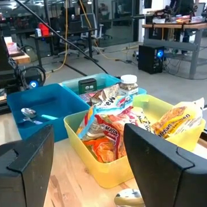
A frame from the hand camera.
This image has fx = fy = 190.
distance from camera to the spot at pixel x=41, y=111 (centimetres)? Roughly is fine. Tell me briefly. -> It's 62 cm away.
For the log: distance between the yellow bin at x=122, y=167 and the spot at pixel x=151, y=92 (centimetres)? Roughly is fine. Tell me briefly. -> approx 257 cm
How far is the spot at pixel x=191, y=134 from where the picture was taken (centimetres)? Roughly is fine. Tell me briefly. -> Looks like 39 cm.
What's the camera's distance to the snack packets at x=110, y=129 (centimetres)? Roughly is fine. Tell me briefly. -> It's about 35 cm away.
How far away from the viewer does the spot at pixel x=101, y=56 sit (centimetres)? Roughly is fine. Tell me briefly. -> Maybe 503 cm.
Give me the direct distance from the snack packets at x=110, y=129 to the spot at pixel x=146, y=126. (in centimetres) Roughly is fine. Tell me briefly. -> Approximately 6 cm.
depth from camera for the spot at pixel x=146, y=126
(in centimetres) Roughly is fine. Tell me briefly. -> 35 cm.
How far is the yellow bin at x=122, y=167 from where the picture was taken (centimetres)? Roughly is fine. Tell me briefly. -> Its depth is about 33 cm.
